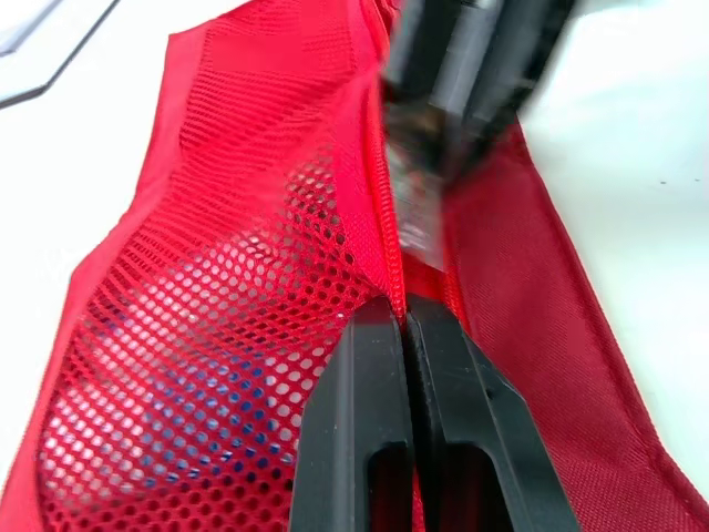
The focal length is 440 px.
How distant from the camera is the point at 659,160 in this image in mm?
131

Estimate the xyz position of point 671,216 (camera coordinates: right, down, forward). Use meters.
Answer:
(0.088, -0.015, 0.120)

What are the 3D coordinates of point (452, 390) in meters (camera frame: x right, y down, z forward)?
(0.014, 0.017, 0.062)

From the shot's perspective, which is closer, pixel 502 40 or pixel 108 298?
pixel 502 40

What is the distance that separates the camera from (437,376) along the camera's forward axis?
6.4cm

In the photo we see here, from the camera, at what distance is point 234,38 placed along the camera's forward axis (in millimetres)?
211

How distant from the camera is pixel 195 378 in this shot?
4.49 inches

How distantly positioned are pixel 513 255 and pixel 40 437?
143mm

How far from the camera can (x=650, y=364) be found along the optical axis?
0.335 ft

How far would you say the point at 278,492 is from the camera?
9.5 centimetres

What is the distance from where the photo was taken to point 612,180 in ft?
0.433

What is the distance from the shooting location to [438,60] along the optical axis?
0.105 m

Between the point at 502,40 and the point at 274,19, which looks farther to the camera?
the point at 274,19

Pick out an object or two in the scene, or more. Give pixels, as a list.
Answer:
- mesh pocket (223, 334)

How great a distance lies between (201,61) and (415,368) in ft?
0.659

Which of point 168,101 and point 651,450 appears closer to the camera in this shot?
point 651,450

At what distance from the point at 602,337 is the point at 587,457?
0.029 m

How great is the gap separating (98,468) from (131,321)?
4.2 cm
